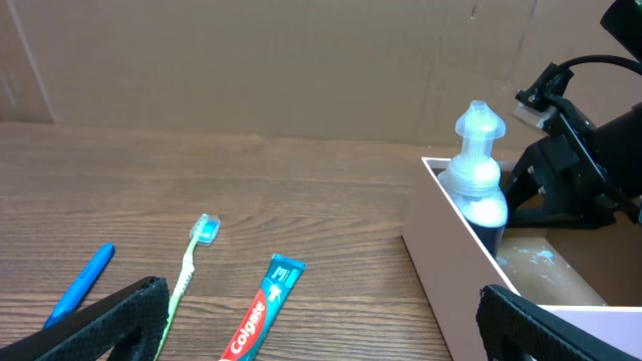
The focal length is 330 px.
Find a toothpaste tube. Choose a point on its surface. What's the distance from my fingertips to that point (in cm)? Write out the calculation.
Where the fingertips would meet: pixel (318, 296), depth ≈ 9.5 cm
Toothpaste tube: pixel (286, 269), depth ≈ 31.5 cm
Ahead = object depth - fingertip depth = 31.5 - 9.5 = 22.0 cm
Right of the fingertips ≈ -3.4 cm
Down from the fingertips ≈ 5.1 cm
Total distance = √(ahead² + right² + down²) = √(22.0² + (-3.4)² + 5.1²) = 22.8 cm
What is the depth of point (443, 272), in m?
0.275
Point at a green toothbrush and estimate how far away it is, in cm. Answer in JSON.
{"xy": [206, 227], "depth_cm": 35.8}
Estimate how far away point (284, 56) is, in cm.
54.0
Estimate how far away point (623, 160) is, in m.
0.222
